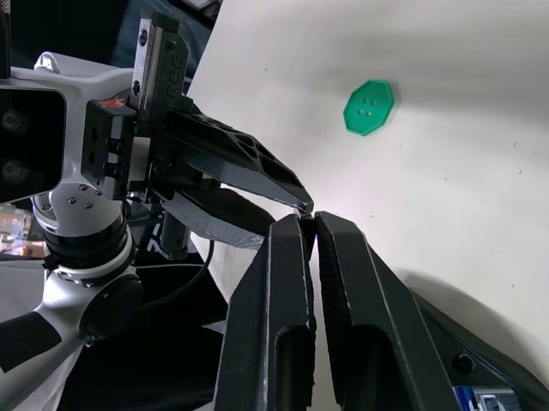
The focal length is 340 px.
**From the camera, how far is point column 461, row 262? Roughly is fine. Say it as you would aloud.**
eight inches

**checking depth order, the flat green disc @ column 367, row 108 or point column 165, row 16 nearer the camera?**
point column 165, row 16

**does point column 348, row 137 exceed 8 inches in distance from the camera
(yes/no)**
yes

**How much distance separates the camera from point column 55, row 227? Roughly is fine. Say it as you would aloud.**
nine inches

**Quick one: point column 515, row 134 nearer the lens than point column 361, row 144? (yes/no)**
yes

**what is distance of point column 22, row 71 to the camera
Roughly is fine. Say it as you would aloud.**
six inches

